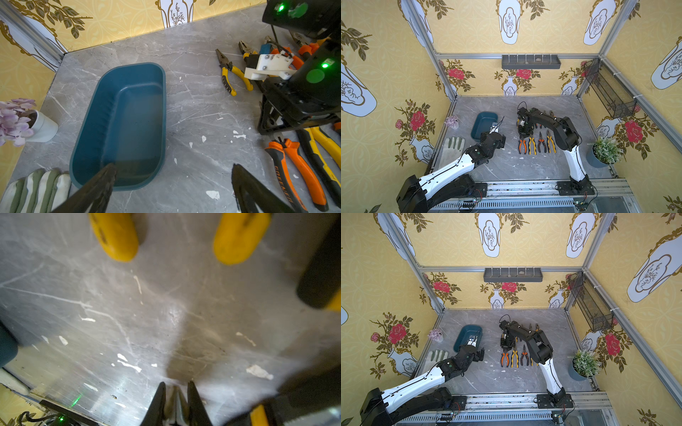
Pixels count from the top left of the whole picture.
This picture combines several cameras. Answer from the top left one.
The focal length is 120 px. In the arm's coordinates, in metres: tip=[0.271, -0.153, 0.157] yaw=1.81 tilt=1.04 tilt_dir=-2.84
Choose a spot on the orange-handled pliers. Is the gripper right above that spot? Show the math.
Orange-handled pliers: at (302, 169)
Spot straight below the gripper: (181, 177)
Offset right in the image: about 0.199 m
Offset up in the image: about 0.007 m
Image right, in the arm's axes = (cos(yaw), sin(yaw)) = (cos(1.81), sin(1.81)) = (-0.237, 0.972)
Image up, in the arm's axes = (-sin(yaw), cos(yaw)) = (-0.972, -0.237)
Move = offset right * image right + offset up * image up = 0.199 * (-0.237, 0.972) + 0.007 * (-0.972, -0.237) = (-0.054, 0.192) m
Target = tip + move = (0.271, -0.153) + (-0.054, 0.192) = (0.217, 0.039) m
Length of the move = sqrt((-0.054)^2 + 0.192^2) = 0.199 m
Lined up (within 0.02 m)? 0.199 >= 0.02, so no
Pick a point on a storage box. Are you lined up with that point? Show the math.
Storage box: at (120, 119)
Spot straight below the gripper: (181, 177)
Offset right in the image: about -0.148 m
Offset up in the image: about 0.118 m
Image right, in the arm's axes = (cos(yaw), sin(yaw)) = (cos(1.81), sin(1.81)) = (-0.237, 0.972)
Image up, in the arm's axes = (-sin(yaw), cos(yaw)) = (-0.972, -0.237)
Move = offset right * image right + offset up * image up = -0.148 * (-0.237, 0.972) + 0.118 * (-0.972, -0.237) = (-0.080, -0.172) m
Target = tip + move = (0.271, -0.153) + (-0.080, -0.172) = (0.191, -0.325) m
Length of the move = sqrt((-0.080)^2 + (-0.172)^2) = 0.190 m
Lined up (within 0.02 m)? 0.190 >= 0.02, so no
